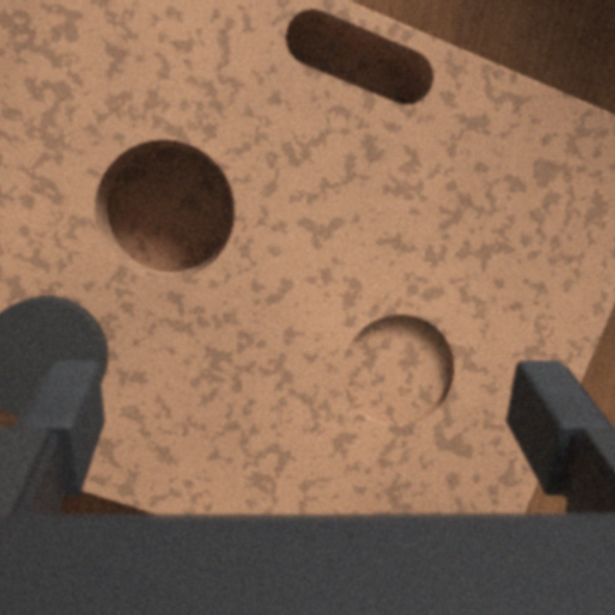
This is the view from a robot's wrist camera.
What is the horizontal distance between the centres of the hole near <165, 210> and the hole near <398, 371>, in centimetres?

around 8.5 centimeters

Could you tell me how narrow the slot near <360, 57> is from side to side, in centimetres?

around 1.6 centimeters

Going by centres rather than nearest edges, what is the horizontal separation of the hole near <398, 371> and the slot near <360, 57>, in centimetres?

around 9.2 centimeters

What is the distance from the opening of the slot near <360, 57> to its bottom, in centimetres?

around 2.3 centimeters

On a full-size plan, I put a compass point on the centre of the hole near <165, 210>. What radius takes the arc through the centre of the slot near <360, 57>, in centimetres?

around 7.1 centimeters

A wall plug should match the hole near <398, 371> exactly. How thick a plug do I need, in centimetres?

around 3.5 centimeters

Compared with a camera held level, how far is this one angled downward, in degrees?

around 79°

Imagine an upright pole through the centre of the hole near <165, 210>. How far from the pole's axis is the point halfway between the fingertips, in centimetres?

around 4.9 centimeters

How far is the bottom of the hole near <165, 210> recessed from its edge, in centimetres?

around 2.8 centimeters

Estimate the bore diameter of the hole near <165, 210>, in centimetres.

around 4.0 centimeters

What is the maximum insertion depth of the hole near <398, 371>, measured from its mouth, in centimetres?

around 0.4 centimeters

